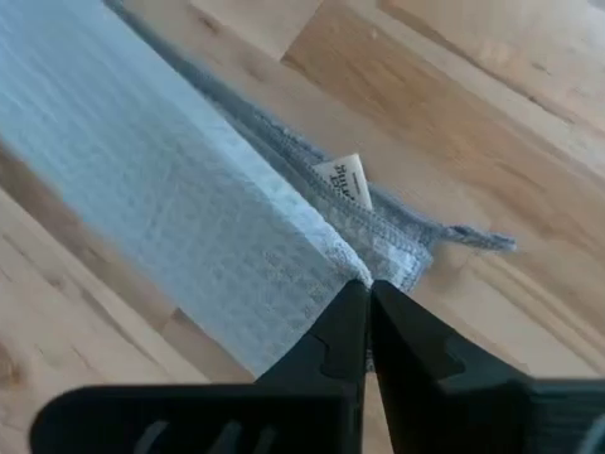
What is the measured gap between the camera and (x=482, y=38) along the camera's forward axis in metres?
0.167

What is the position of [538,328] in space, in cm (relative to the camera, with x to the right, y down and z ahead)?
(9.1, 3.9, 15.0)

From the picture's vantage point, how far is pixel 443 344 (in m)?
0.067

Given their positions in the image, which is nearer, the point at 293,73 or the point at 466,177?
the point at 466,177

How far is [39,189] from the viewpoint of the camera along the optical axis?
0.696 feet

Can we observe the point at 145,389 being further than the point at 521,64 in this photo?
No

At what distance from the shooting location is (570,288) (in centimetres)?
14.9

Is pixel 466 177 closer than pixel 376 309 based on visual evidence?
No

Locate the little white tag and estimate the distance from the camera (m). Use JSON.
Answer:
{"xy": [344, 180], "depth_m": 0.172}

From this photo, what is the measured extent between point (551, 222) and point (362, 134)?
0.084 meters

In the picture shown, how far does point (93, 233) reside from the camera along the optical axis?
0.663ft

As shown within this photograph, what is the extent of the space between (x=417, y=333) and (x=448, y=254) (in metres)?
0.097

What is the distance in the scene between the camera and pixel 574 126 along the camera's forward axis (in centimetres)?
15.4

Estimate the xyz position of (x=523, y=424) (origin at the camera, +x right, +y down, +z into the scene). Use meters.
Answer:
(0.020, 0.018, 0.035)

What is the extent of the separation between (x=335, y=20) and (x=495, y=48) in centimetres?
7.1

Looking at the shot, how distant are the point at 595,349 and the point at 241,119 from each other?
0.174m

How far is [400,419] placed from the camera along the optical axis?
0.245 ft

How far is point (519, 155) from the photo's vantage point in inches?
6.23
